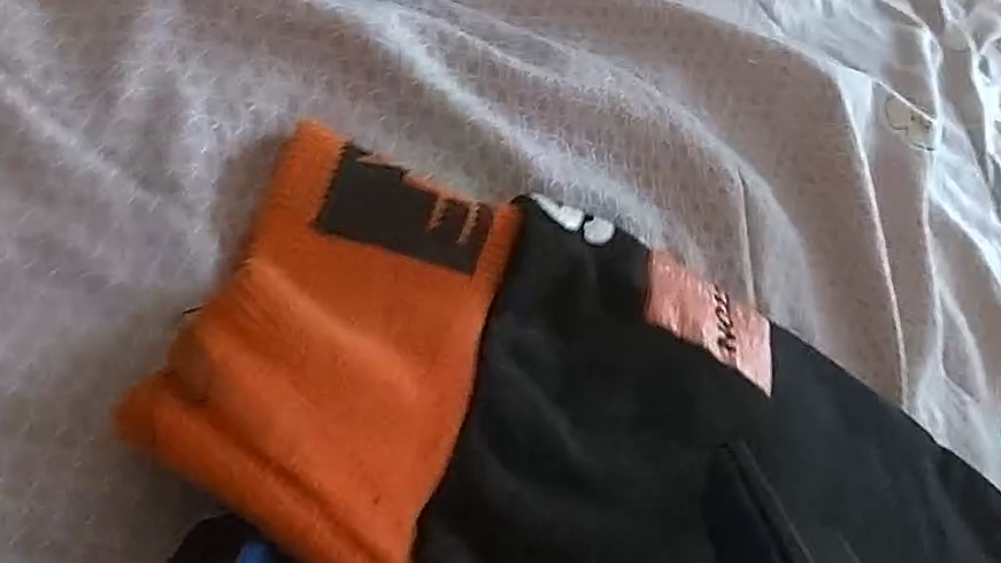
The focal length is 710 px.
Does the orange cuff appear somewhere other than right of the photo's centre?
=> yes
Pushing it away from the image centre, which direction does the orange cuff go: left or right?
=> left
